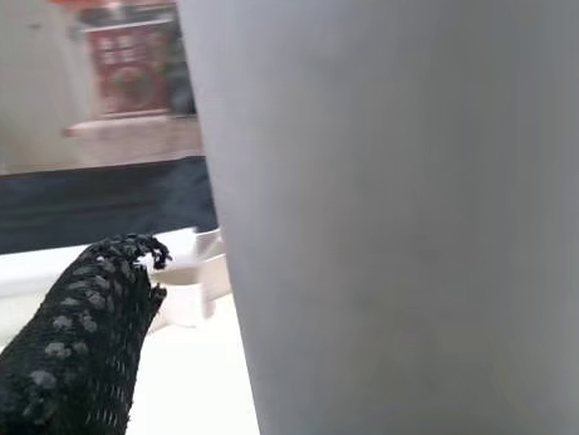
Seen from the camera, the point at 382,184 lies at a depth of 3.9 cm.
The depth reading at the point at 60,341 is 6.2 cm.
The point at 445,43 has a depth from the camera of 3.5 cm.
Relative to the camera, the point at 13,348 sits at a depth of 6.0 cm.
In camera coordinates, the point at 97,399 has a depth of 6.3 cm.
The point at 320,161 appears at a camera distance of 3.9 cm.
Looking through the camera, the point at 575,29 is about 3.6 cm away.
